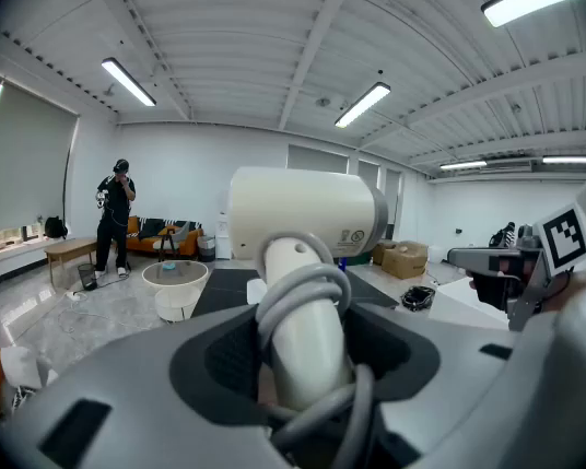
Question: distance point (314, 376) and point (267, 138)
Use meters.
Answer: about 3.6m

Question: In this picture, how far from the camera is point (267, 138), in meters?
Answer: about 3.0m

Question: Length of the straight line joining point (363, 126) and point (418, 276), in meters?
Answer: about 3.1m

